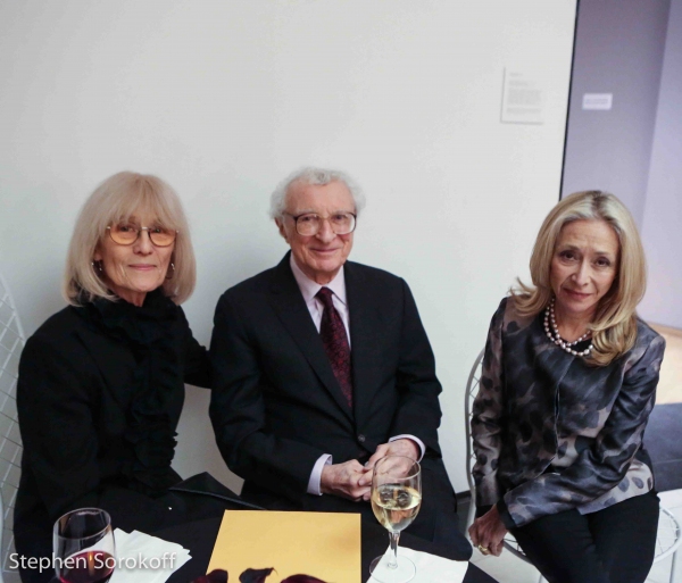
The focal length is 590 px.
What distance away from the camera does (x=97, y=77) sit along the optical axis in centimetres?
184

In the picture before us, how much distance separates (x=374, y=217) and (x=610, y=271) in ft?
3.12

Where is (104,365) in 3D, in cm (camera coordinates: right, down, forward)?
(-60, 19, 149)

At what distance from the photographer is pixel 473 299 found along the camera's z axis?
253 cm

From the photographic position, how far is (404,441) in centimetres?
177

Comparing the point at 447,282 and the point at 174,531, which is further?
the point at 447,282

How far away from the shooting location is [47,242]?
190 centimetres

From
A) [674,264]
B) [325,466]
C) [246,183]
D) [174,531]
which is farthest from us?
[674,264]

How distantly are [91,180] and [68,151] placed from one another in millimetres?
106

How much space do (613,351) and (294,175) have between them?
3.46 feet

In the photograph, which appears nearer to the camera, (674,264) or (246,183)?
(246,183)

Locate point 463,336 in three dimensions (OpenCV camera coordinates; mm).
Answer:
(527, 196, 2549)

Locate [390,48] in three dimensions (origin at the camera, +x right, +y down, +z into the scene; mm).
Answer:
(182, -894, 2172)

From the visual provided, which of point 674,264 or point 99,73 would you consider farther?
point 674,264

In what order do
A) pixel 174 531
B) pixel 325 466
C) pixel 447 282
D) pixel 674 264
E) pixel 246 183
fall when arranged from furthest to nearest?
pixel 674 264
pixel 447 282
pixel 246 183
pixel 325 466
pixel 174 531

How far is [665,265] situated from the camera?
4.76 metres

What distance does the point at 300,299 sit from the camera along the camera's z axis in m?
1.81

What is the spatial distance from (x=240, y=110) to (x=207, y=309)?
0.71 meters

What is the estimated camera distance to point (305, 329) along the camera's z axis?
1775 mm

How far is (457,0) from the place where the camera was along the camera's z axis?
7.29 feet

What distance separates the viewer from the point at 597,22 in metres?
4.40

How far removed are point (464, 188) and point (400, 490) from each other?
160 cm

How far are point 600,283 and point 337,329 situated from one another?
76 centimetres
